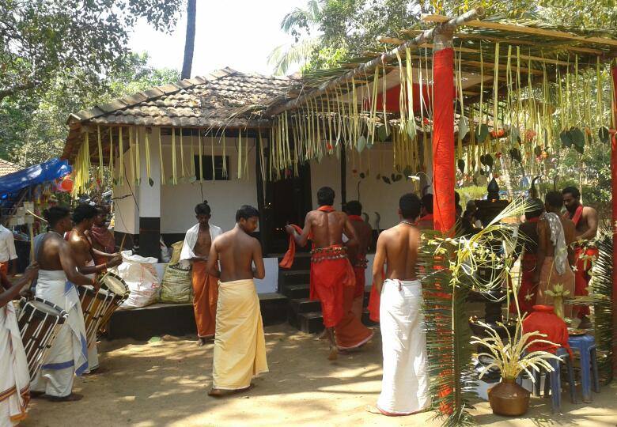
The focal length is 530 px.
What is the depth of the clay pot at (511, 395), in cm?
408.2
